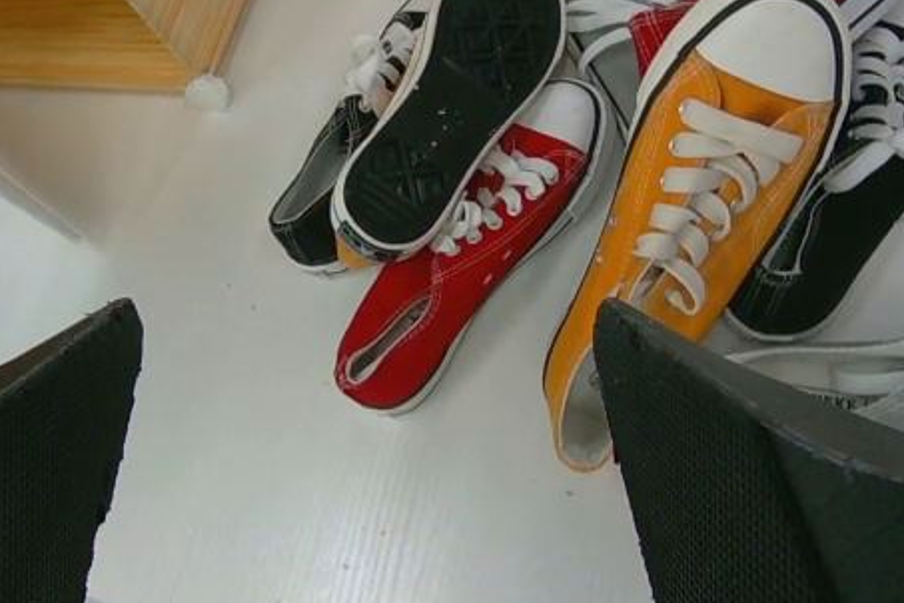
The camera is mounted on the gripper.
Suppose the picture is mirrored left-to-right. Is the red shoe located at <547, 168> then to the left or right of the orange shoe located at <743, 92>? Right.
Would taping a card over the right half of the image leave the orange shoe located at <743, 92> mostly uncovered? No.
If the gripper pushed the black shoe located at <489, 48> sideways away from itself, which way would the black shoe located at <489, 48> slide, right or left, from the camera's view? Right.
